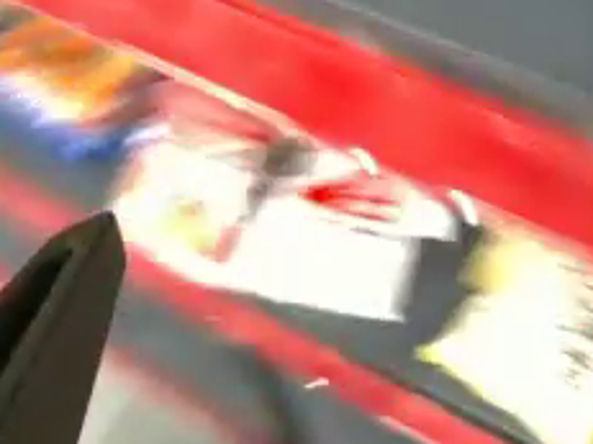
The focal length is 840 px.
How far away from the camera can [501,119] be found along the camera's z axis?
248 mm

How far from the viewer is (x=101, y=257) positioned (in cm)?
12.1

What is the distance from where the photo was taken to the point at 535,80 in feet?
0.804

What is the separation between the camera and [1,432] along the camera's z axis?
8.8 centimetres

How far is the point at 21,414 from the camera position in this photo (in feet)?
0.306

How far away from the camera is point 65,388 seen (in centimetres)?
10.7

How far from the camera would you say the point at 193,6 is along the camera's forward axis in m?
0.286

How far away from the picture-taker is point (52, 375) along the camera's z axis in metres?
0.103

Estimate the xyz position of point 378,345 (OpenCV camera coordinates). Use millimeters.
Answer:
(64, 96, 646)

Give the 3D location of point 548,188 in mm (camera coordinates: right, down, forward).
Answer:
(76, -10, 251)

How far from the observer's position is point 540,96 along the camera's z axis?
0.244 metres

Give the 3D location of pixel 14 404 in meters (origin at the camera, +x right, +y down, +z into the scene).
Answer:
(-0.030, 0.020, 0.092)
